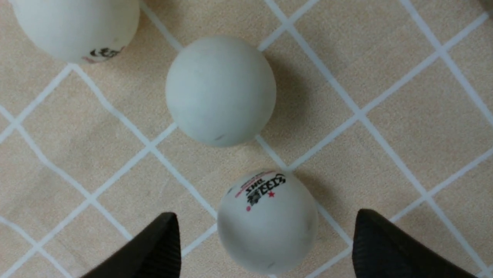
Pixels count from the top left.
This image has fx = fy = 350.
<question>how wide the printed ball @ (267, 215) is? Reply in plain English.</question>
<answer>Measured across, the printed ball @ (267, 215) comes to 3.8 cm.</answer>
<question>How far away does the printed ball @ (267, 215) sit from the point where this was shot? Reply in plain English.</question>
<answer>Seen from the camera, the printed ball @ (267, 215) lies at a depth of 12.2 cm.</answer>
